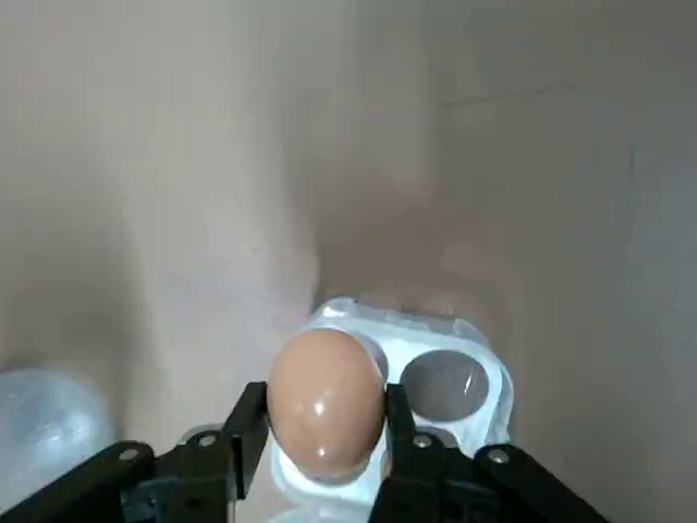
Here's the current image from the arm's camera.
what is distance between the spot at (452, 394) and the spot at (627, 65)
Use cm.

Roughly 16.9 cm

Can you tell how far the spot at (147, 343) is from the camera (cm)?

Roughly 23.9 cm

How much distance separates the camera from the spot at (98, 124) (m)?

Roughly 0.212 m

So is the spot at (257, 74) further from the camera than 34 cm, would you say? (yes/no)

No

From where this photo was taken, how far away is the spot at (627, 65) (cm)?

Roughly 18.2 cm

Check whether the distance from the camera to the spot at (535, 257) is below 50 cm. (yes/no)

Yes

